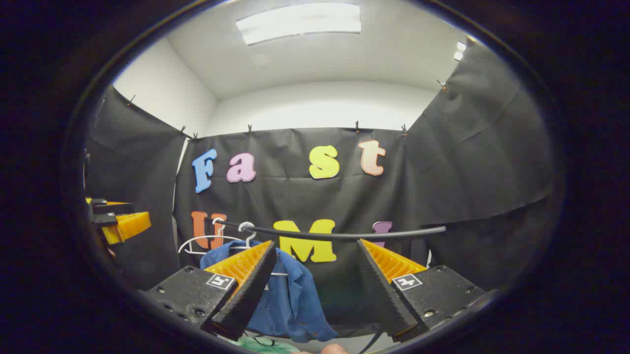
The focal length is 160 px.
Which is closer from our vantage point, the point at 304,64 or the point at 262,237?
the point at 262,237

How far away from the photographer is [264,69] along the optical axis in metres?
1.718

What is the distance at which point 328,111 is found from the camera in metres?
1.842

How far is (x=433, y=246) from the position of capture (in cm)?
72.3

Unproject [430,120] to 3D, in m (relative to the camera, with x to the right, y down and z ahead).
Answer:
(0.746, -0.445, 0.763)

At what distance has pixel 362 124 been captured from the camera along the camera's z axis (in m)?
1.201

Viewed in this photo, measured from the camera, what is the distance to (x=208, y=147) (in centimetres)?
106.2

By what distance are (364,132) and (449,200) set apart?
2.786 ft

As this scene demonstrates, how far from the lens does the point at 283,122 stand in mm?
1824

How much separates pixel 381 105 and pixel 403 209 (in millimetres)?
1665

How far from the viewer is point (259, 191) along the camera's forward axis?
94.2 centimetres

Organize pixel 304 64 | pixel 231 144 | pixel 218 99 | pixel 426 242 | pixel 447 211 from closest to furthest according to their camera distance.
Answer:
pixel 447 211, pixel 426 242, pixel 231 144, pixel 304 64, pixel 218 99

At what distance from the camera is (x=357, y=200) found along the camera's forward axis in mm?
932

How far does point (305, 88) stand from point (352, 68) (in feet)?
2.723

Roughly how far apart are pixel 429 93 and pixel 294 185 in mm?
2968

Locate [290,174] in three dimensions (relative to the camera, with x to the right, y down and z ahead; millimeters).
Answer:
(-163, -43, 999)

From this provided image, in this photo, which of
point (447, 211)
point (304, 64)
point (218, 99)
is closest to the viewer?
point (447, 211)

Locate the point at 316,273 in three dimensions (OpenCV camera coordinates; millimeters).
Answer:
(0, 625, 789)

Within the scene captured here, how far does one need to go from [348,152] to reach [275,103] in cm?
157.2

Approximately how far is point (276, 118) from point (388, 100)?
1.593 m

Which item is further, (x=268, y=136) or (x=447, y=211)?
(x=268, y=136)

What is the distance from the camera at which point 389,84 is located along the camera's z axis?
6.409 ft

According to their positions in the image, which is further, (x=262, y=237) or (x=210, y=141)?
(x=210, y=141)
